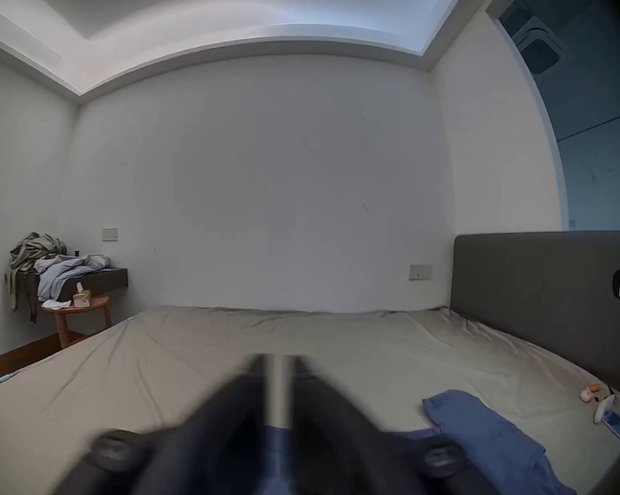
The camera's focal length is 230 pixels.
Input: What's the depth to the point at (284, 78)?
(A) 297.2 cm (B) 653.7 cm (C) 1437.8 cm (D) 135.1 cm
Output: D
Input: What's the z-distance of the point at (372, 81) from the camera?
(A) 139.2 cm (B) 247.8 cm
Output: A
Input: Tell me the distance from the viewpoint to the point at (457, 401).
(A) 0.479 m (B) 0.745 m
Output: A
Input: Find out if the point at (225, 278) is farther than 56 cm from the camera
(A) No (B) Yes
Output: B
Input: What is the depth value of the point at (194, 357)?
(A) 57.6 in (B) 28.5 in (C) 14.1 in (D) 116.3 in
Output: B
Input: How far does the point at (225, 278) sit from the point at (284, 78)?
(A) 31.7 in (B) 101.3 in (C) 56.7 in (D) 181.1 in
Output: C
